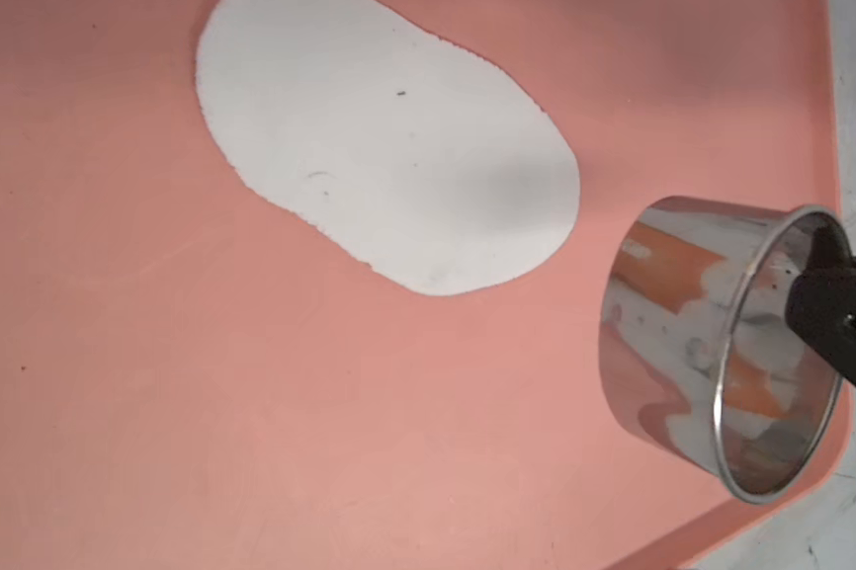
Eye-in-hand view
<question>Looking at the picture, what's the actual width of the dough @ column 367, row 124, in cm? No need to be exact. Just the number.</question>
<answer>8</answer>
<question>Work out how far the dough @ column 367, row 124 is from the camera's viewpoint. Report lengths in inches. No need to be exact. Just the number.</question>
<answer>9</answer>
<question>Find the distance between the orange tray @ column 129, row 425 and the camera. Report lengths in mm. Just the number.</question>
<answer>206</answer>
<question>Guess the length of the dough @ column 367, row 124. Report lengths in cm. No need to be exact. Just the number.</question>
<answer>15</answer>
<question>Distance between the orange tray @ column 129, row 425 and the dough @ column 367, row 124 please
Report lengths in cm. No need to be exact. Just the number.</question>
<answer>12</answer>
